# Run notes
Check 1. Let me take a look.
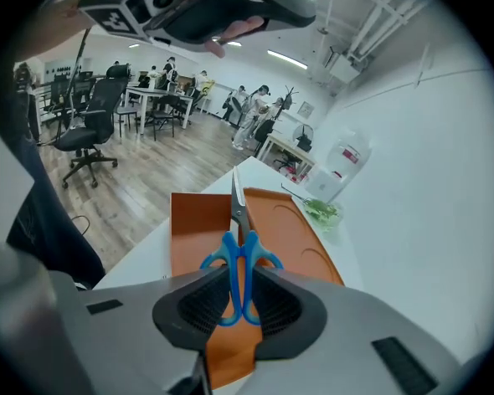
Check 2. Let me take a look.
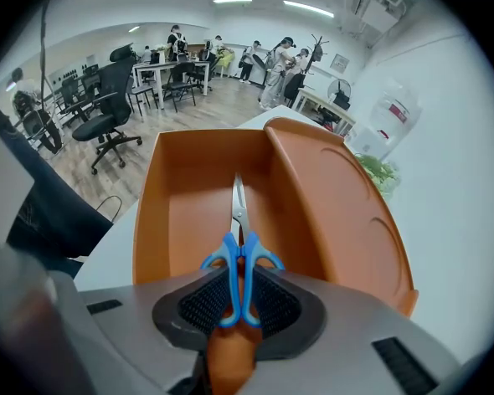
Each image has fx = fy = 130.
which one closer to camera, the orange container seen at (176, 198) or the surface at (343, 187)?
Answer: The surface at (343, 187).
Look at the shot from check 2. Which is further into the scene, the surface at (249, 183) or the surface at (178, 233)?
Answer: The surface at (249, 183).
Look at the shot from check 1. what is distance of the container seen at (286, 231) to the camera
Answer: About 21.1 cm.
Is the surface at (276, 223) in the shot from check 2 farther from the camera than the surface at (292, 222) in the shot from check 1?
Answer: No.
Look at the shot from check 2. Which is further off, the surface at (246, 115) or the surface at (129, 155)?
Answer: The surface at (246, 115).
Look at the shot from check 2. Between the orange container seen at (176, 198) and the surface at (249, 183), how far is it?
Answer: About 9.3 cm.
